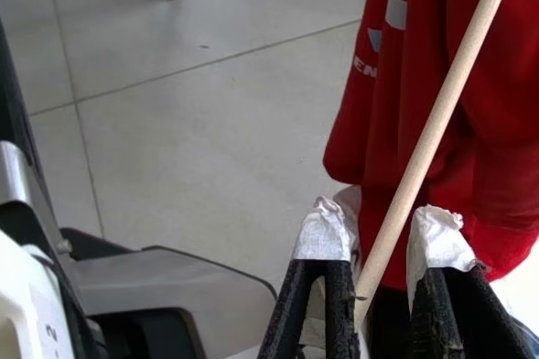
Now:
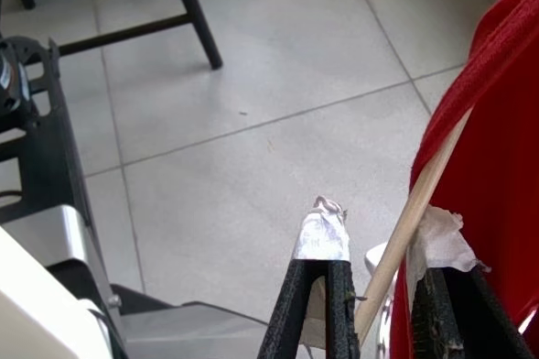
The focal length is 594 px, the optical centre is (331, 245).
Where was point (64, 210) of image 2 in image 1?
[4, 147]
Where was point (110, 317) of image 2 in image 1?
[59, 264]
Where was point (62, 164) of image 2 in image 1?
[0, 96]
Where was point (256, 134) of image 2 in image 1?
[219, 69]
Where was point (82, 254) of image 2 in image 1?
[26, 196]
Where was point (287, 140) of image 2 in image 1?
[252, 76]
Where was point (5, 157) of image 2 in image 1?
out of view
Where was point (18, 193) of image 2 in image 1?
out of view
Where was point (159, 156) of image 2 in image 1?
[115, 91]
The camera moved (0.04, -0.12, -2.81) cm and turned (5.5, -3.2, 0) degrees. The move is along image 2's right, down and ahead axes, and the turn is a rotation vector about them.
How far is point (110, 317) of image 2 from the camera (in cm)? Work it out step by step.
In image 1: (59, 264)
Lens distortion: small
Without the rotation = (59, 264) rotated by (-5.5, 3.2, 0) degrees = (96, 320)
Disparity in x = 96 - 110 = -14 px
Pixels from centre = 96 - 331 = -235 px
Depth = (focal length × move right - pixels from centre × move ahead) / disparity = (594 × 0.04 - (-235) × (-2.81)) / (-14) = (23.76 - 660.35) / (-14) = -636.59 / (-14) = 45.5 cm
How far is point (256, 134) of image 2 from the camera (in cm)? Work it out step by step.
In image 1: (219, 69)
Lens distortion: small
Without the rotation = (219, 69) rotated by (-5.5, 3.2, 0) degrees = (255, 131)
Disparity in y = 131 - 134 = -3 px, too small to triangulate
Depth by eye ≈ 120.9 cm
